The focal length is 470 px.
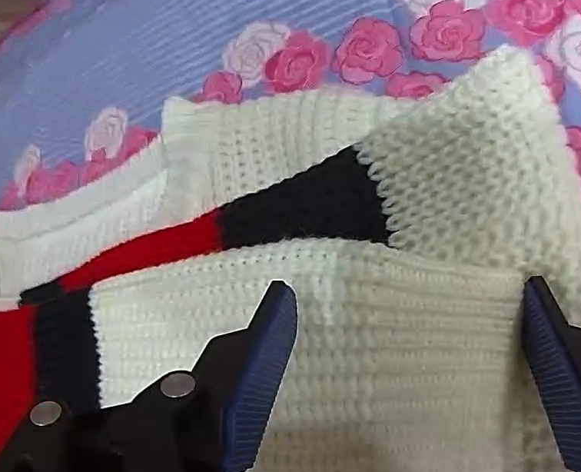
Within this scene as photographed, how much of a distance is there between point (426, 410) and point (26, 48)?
19.17 inches

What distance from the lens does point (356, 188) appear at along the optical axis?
0.15m

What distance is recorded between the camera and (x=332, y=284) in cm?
12.2

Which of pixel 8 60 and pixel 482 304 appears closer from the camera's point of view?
pixel 482 304

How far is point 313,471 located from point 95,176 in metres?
0.21

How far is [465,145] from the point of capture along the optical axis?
5.17 inches

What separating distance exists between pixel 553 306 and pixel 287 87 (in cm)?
15.3

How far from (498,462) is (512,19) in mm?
166

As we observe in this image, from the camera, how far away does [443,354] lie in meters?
0.11

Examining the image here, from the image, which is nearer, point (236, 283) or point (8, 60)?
point (236, 283)

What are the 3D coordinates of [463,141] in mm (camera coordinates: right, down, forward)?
(50, -28, 132)

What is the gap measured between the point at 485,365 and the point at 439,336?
0.044 ft

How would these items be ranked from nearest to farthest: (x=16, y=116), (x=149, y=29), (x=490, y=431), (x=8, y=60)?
(x=490, y=431) < (x=149, y=29) < (x=16, y=116) < (x=8, y=60)

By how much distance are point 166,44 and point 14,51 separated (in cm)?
29.5

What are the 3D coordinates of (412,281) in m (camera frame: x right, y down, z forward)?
(0.030, 0.012, 0.117)

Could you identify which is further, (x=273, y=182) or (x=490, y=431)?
(x=273, y=182)

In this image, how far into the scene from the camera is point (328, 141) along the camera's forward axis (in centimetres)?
16.3

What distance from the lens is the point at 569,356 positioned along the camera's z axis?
0.08 meters

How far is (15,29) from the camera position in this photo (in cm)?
47.5

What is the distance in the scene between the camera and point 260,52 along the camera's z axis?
8.91 inches

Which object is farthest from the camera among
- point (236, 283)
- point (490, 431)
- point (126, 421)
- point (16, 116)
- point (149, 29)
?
point (16, 116)

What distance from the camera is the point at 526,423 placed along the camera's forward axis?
100mm

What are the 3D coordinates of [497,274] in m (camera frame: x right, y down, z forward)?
(0.052, 0.011, 0.114)
